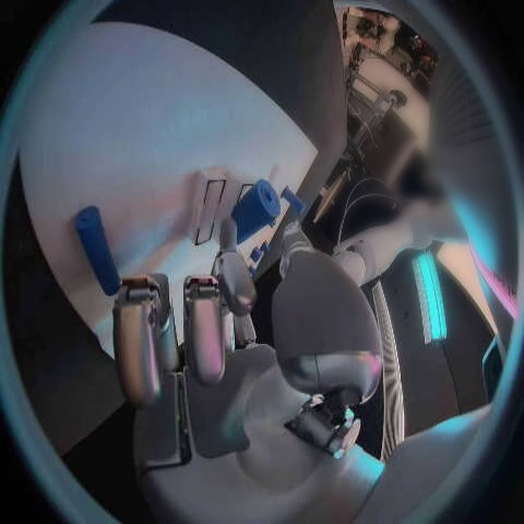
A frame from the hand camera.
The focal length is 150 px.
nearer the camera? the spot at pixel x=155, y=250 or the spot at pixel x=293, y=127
spot at pixel x=155, y=250
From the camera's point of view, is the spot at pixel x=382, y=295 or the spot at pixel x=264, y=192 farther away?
spot at pixel x=382, y=295
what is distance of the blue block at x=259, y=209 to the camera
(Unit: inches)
4.8
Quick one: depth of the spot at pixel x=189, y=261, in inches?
6.2
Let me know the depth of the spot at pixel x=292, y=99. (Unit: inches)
4.6
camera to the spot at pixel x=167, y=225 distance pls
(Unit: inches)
4.1
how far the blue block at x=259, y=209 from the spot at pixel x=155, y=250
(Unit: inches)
3.7
